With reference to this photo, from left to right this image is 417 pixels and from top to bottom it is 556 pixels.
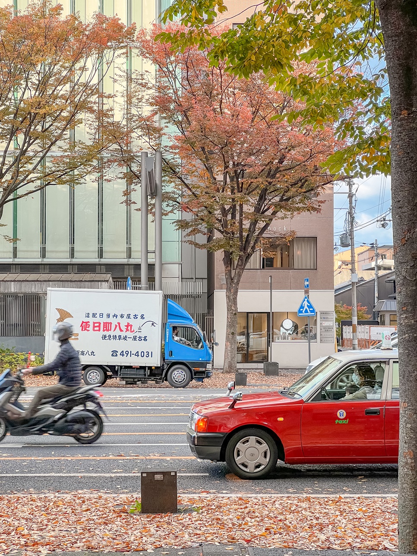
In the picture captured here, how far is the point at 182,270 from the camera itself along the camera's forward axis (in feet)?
125

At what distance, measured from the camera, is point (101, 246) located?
1484 inches

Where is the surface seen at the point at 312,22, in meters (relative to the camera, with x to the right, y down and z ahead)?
(1.30, -3.18, 7.86)

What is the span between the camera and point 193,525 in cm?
555

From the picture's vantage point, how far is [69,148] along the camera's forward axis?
2612cm

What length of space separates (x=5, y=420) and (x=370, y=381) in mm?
5541

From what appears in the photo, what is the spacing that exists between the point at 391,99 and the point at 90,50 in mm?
20974

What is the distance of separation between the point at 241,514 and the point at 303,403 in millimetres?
2327

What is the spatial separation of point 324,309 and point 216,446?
83.9 ft

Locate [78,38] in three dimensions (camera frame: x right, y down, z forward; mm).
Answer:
(-4698, -8641, 22797)

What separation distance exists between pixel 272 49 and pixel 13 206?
106 feet

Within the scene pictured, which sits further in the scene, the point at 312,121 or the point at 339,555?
the point at 312,121

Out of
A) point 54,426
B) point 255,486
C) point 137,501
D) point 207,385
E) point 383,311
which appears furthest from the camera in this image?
point 383,311

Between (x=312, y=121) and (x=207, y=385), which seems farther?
(x=207, y=385)

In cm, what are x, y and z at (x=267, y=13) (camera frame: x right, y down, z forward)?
(74, -334, 797)

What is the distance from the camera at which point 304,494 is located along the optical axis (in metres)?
7.31

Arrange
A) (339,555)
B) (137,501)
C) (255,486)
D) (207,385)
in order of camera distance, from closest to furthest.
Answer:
1. (339,555)
2. (137,501)
3. (255,486)
4. (207,385)

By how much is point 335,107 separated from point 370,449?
4310mm

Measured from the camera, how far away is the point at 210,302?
36062mm

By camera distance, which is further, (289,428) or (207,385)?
(207,385)

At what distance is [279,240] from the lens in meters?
29.2

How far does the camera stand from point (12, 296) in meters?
31.0

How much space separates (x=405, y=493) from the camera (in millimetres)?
4219
